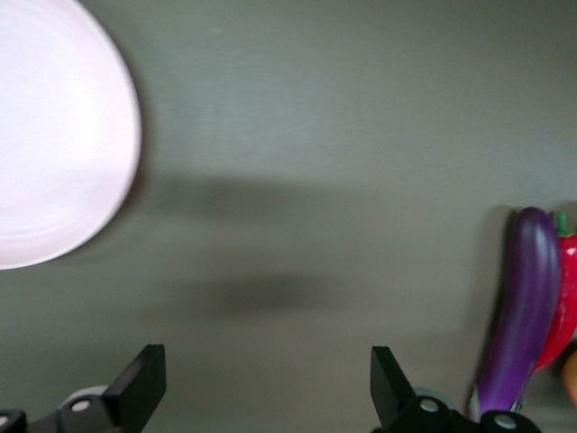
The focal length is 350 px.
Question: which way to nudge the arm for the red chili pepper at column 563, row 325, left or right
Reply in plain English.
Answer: The red chili pepper at column 563, row 325? right.

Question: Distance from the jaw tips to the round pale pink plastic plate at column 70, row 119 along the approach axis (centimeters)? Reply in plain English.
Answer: Roughly 9.0 centimetres ahead of the tips.

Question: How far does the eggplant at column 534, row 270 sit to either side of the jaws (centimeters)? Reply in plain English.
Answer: Estimate: 21.6 centimetres right.

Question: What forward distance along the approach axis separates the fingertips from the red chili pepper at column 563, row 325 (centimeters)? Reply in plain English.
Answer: Roughly 15.1 centimetres ahead of the tips.

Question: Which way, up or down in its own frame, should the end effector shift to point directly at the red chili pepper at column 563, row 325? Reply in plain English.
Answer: Move the gripper down.

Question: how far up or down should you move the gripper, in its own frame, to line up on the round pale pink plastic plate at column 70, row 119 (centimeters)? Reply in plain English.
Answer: It's 12.6 centimetres up in the gripper's frame.

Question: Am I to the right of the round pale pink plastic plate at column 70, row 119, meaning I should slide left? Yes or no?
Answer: yes

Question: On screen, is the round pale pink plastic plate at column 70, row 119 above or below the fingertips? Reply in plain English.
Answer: The round pale pink plastic plate at column 70, row 119 appears above the fingertips in the frame.

